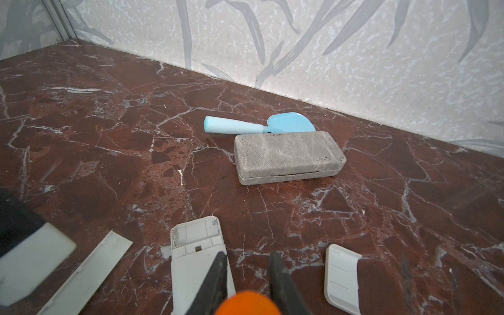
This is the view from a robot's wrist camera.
how far and which way, in camera directions (left/right, up/down, forward/back), is the pale blue scoop @ (289, 121) from the grey case @ (273, 158)?
Answer:
0.04 m to the right, then 0.06 m up, then 0.09 m forward
Is the grey case @ (273, 158) over 0.14 m wide? Yes or no?
Answer:
No
